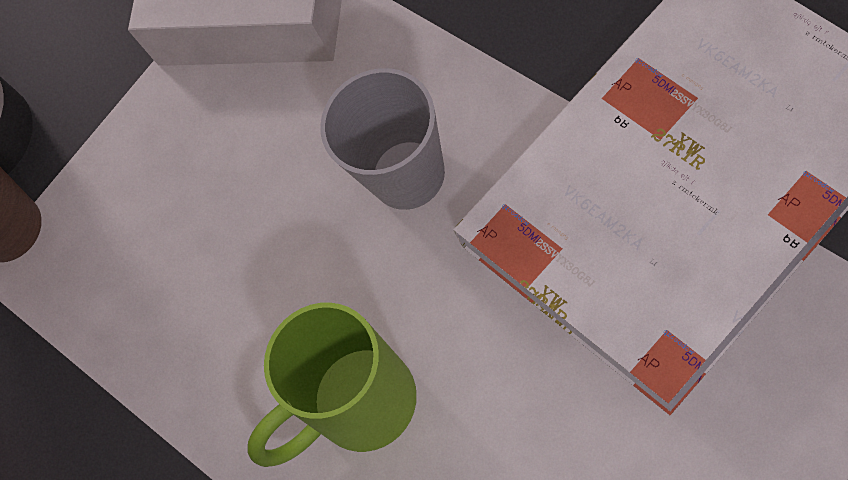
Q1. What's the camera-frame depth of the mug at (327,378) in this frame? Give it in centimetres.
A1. 75.4 centimetres.

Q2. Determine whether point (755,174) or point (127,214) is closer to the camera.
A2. Point (755,174).

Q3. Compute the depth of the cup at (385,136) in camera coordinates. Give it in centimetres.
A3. 79.1 centimetres.

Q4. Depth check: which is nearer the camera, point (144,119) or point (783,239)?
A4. Point (783,239).

